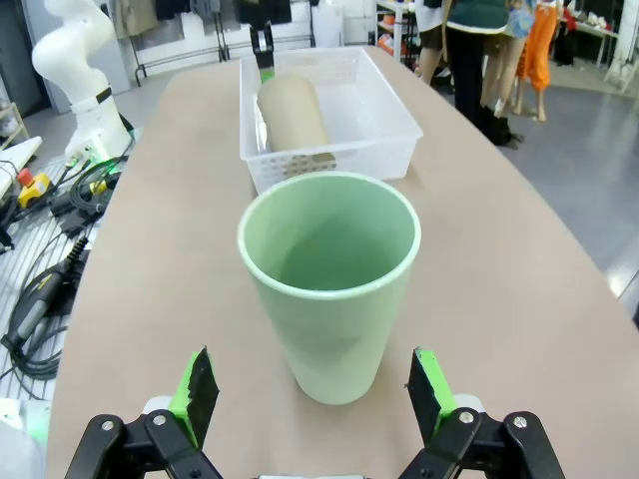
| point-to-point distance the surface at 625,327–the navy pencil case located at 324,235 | no navy pencil case in view |
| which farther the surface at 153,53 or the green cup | the surface at 153,53 |
